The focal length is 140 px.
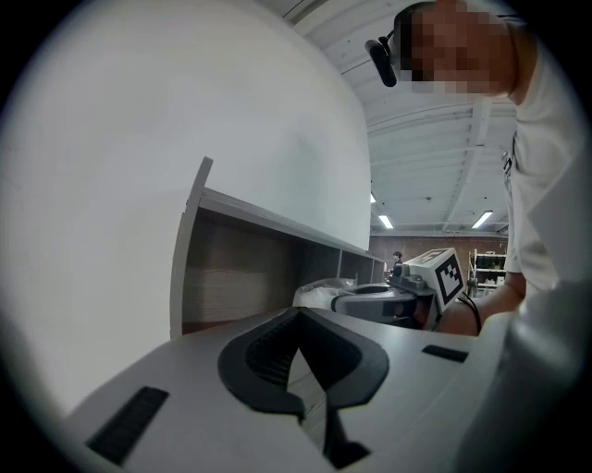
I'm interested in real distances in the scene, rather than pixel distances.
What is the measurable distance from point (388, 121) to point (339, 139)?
133.8 centimetres

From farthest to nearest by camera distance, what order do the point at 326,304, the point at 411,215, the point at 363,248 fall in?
the point at 411,215, the point at 363,248, the point at 326,304

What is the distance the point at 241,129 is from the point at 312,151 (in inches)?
10.68

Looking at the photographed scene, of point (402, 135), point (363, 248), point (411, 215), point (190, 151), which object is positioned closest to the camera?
point (190, 151)

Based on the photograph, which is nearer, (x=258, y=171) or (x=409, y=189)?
(x=258, y=171)

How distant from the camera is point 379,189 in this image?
8.827ft

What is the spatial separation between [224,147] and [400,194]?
3.515 metres

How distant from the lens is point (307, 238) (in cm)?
24.9

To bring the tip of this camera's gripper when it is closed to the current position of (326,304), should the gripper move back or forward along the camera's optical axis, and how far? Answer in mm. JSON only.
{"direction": "forward", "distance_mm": 60}

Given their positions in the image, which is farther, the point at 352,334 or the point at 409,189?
the point at 409,189

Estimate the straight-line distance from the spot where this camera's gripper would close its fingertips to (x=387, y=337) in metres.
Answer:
0.068

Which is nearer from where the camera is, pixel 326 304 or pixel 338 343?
pixel 338 343

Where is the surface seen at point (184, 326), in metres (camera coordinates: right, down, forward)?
(-0.210, 0.171, 0.192)

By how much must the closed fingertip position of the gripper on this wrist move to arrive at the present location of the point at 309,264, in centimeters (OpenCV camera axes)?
(3.0, 2.8, 27.9)

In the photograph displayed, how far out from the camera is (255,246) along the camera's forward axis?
0.318 metres

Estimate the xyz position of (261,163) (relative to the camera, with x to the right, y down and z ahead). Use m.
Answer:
(-0.089, -0.185, 0.328)

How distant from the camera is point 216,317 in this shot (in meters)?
0.247

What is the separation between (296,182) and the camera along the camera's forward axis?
41.5cm

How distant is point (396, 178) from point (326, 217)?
8.577 ft

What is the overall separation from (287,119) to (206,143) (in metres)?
0.289

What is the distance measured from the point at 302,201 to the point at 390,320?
1.241 ft

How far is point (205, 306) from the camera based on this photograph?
234 millimetres

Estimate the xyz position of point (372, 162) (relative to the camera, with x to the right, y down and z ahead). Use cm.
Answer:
(125.3, -122.1, 197.0)

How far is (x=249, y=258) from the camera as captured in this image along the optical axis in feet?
1.006

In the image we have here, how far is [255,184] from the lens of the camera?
0.321 meters

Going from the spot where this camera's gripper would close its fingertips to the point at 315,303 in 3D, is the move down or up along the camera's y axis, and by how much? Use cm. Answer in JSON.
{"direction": "down", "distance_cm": 3.5}

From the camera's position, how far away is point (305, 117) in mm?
443
